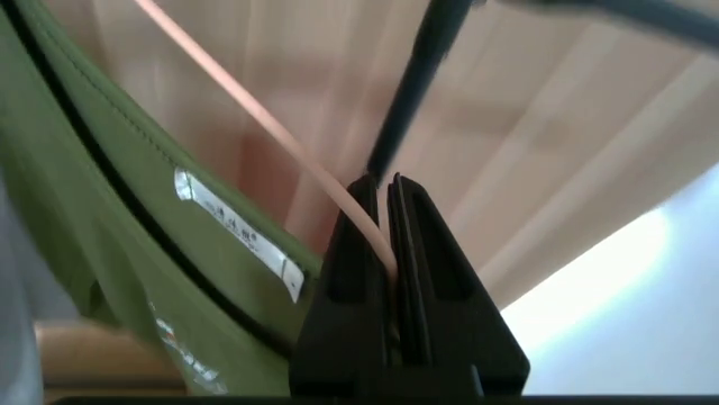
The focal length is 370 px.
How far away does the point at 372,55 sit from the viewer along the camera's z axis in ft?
1.545

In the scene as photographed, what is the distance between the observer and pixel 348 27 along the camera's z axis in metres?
0.432

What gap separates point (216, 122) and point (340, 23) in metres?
0.261

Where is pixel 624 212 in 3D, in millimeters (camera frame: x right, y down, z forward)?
(642, 18, 864)

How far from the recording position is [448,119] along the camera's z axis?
2.004ft

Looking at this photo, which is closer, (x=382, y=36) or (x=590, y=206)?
(x=382, y=36)

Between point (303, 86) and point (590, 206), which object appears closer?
point (303, 86)

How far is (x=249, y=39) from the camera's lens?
431mm

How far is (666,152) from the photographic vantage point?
725 millimetres

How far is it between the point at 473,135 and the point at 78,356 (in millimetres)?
1010

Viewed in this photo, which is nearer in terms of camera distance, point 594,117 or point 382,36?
point 382,36

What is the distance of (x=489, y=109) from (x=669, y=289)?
23.47 inches

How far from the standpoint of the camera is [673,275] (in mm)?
776

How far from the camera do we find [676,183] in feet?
2.604

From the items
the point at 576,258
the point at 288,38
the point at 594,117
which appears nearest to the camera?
the point at 288,38

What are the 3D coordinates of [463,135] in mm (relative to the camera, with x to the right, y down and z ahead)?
(190, -122, 648)

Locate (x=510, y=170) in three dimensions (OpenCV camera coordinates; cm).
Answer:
(31.7, -7.0, 74.8)

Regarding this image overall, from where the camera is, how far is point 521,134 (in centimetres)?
66.8

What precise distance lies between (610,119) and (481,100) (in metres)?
0.269

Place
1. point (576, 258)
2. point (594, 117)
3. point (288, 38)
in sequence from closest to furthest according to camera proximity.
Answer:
point (288, 38) → point (594, 117) → point (576, 258)

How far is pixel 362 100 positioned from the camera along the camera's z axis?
0.534 meters

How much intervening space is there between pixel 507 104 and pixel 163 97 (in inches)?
20.56

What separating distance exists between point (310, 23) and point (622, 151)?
662 millimetres
